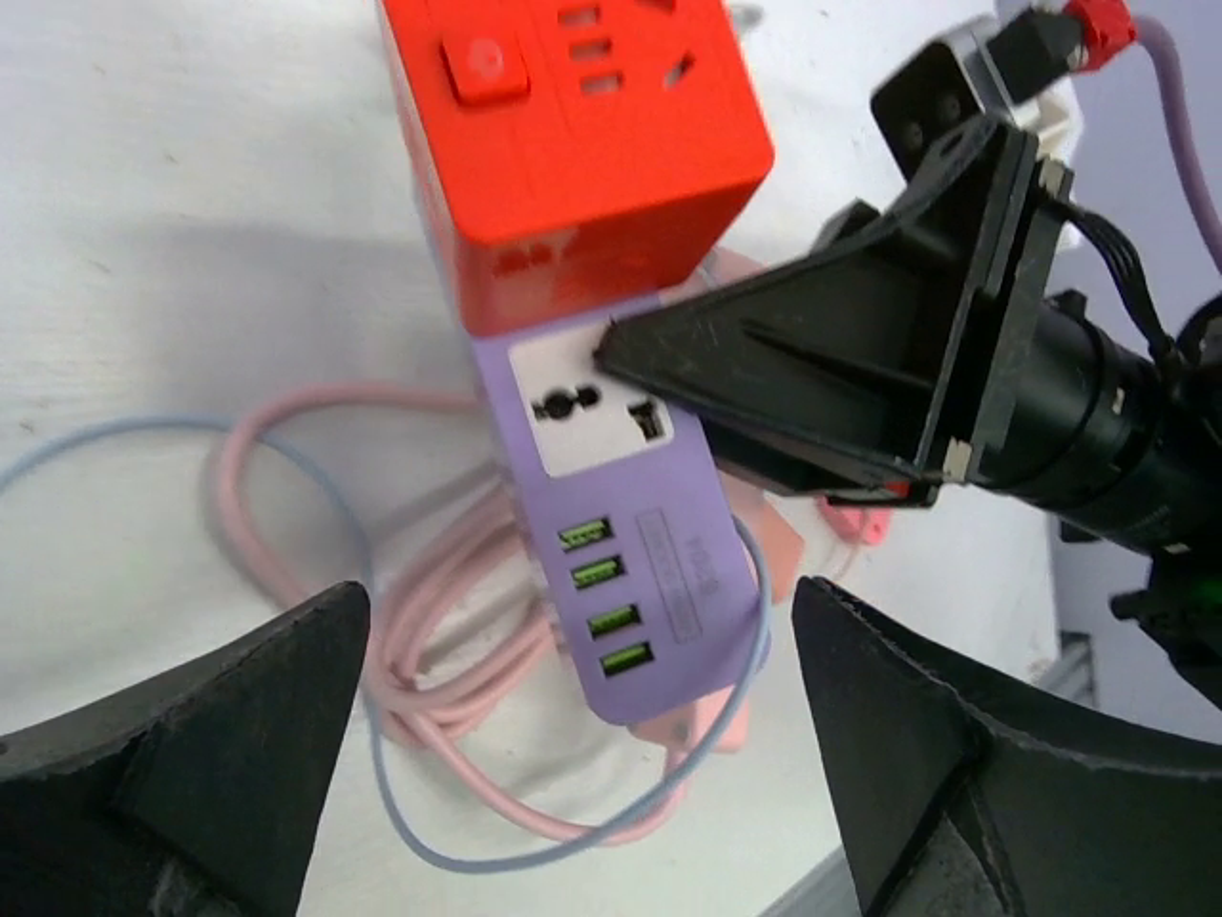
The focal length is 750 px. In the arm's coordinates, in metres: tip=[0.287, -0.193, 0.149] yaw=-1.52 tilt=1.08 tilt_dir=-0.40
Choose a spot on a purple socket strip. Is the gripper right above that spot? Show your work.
Purple socket strip: pixel (621, 537)
Going straight down, the gripper lands at: (340, 560)
Gap right in the image ≈ 0.025 m
Gap up in the image ≈ 0.009 m
Image right, in the arm's axes = (cos(yaw), sin(yaw)) = (cos(-1.52), sin(-1.52)) = (0.051, -0.999)
Image up, in the arm's axes = (-sin(yaw), cos(yaw)) = (0.999, 0.051)
Move = gap right * image right + gap up * image up = 0.025 * (0.051, -0.999) + 0.009 * (0.999, 0.051) = (0.010, -0.025) m
Target = tip + move = (0.287, -0.193) + (0.010, -0.025) = (0.297, -0.218) m
Distance to move = sqrt(0.010^2 + (-0.025)^2) = 0.027 m
Lined up (within 0.02 m)? 0.027 >= 0.02, so no
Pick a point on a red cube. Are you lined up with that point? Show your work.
Red cube: pixel (575, 134)
Going straight down, the gripper lands at: (340, 560)
Gap right in the image ≈ -0.021 m, ignoring height (the point only appears right of the landing spot because of the viewpoint)
Gap up in the image ≈ 0.075 m
Image right, in the arm's axes = (cos(yaw), sin(yaw)) = (cos(-1.52), sin(-1.52)) = (0.051, -0.999)
Image up, in the arm's axes = (-sin(yaw), cos(yaw)) = (0.999, 0.051)
Move = gap right * image right + gap up * image up = -0.021 * (0.051, -0.999) + 0.075 * (0.999, 0.051) = (0.074, 0.025) m
Target = tip + move = (0.287, -0.193) + (0.074, 0.025) = (0.361, -0.168) m
Distance to move = sqrt(0.074^2 + 0.025^2) = 0.078 m
Lined up (within 0.02 m)? 0.078 >= 0.02, so no
